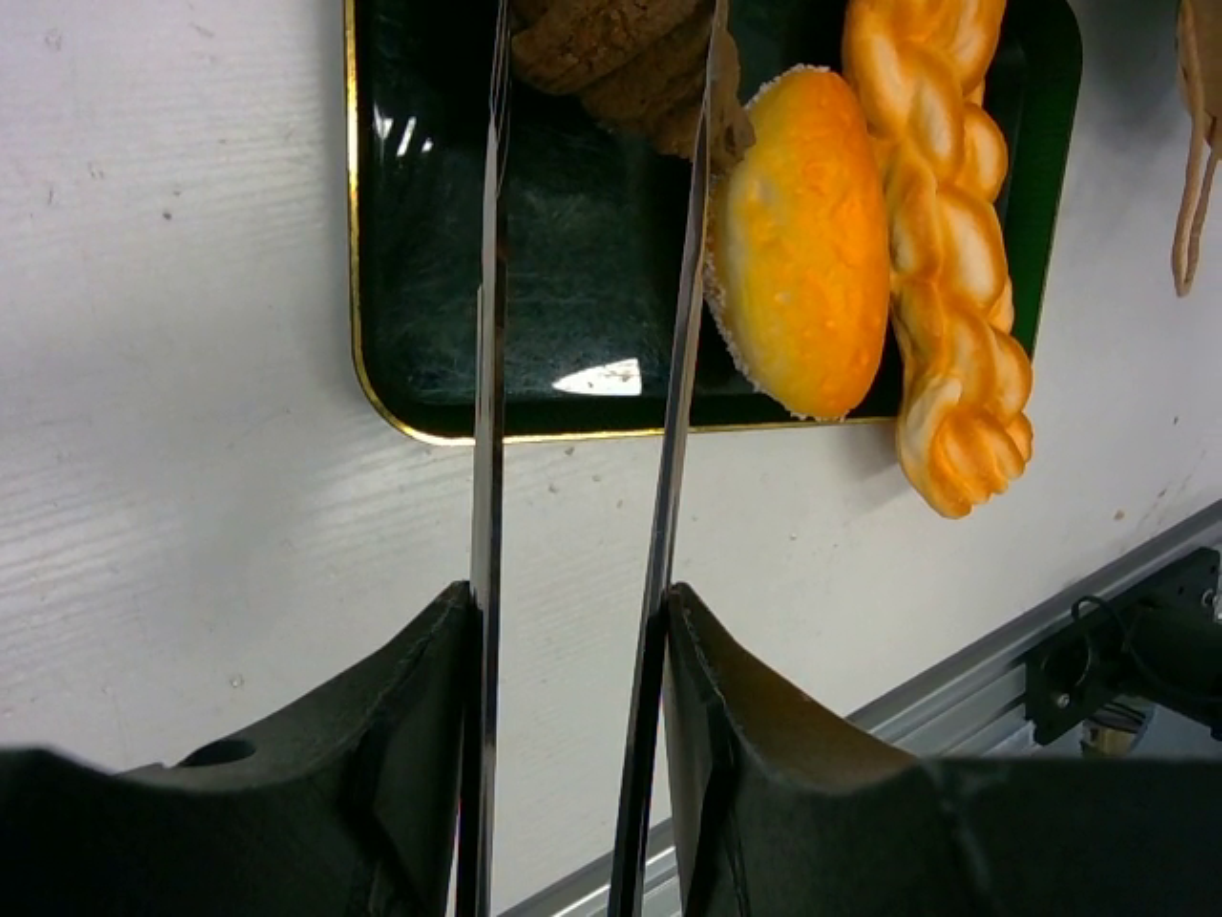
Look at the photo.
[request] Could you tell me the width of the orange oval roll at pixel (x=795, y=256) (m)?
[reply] Roughly 0.061 meters.
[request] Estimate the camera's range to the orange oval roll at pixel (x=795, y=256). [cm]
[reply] Roughly 24.3 centimeters.
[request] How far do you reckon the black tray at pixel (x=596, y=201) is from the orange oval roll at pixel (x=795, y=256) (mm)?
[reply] Roughly 71 millimeters.
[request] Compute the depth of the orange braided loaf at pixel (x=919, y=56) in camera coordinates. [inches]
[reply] Roughly 10.8 inches.
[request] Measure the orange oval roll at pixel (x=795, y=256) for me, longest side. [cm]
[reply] Roughly 11.3 centimeters.
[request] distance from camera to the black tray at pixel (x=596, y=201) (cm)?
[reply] Roughly 25.9 centimeters.
